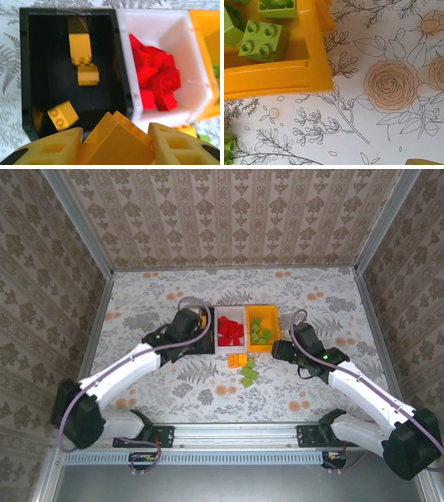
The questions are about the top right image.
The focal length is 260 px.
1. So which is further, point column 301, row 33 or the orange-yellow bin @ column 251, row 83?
I think point column 301, row 33.
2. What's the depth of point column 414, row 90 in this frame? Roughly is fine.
The depth is 20 cm.
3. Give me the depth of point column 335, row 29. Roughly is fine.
Its depth is about 22 cm.
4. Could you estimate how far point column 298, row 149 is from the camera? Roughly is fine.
Depth: 21 cm.
